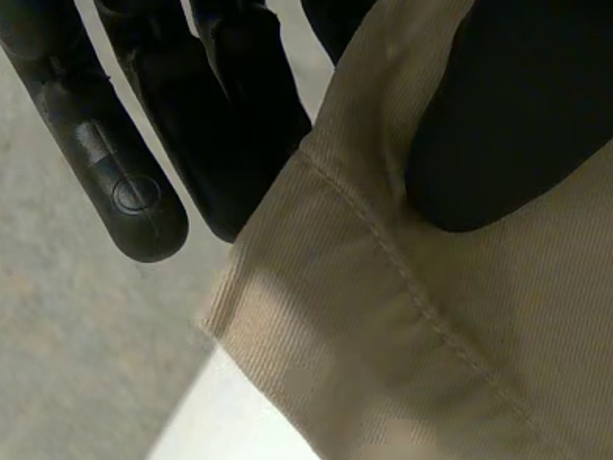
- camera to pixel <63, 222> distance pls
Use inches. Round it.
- Estimated at 22in.
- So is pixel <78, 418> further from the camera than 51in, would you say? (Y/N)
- N.
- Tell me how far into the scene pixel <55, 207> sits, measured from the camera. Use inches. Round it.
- I'd say 22in.
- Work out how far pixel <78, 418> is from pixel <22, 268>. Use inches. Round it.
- roughly 6in
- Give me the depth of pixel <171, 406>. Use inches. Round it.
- Around 24in.
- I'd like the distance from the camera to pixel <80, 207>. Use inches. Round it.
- Pixel <80, 207> sits about 22in away.
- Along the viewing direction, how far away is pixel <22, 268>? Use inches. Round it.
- Pixel <22, 268> sits about 22in away.
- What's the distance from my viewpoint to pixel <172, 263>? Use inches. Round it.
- Maybe 24in.
